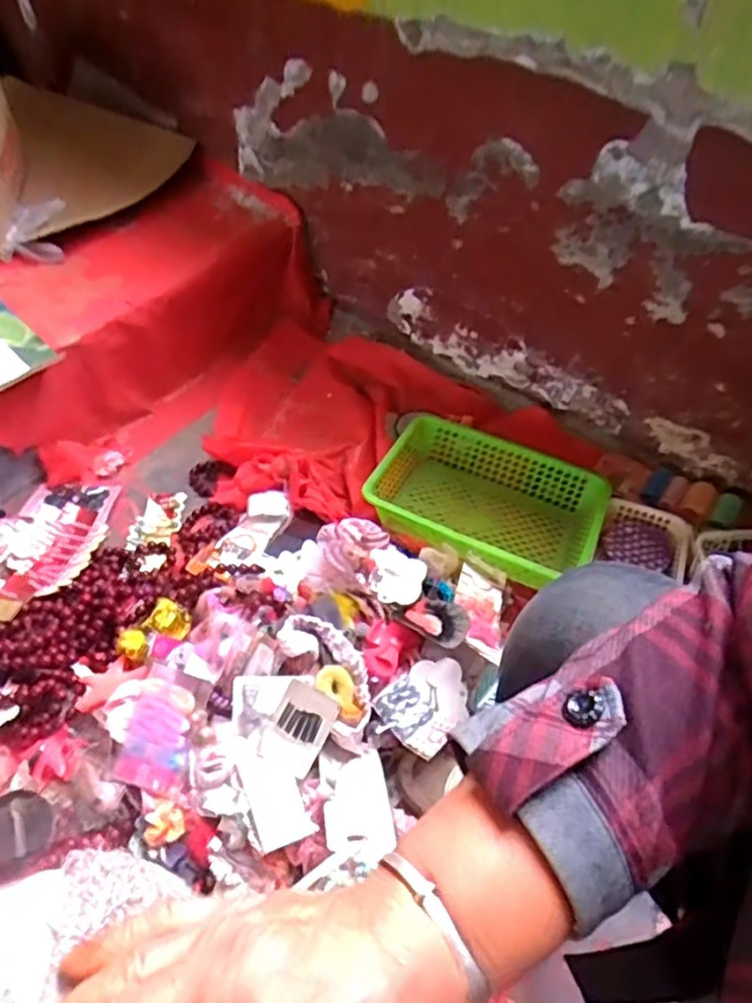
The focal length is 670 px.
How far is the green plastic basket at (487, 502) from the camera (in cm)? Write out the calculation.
Endpoints: (375, 468), (596, 549)
Actual size ≈ 35.5 cm
Size in pixels = √((596 − 375)² + (549 − 468)²) = 235 px
Distance from the camera = focal length × actual size ÷ size in pixels = 670 × 35.5 ÷ 235 = 101.2 cm
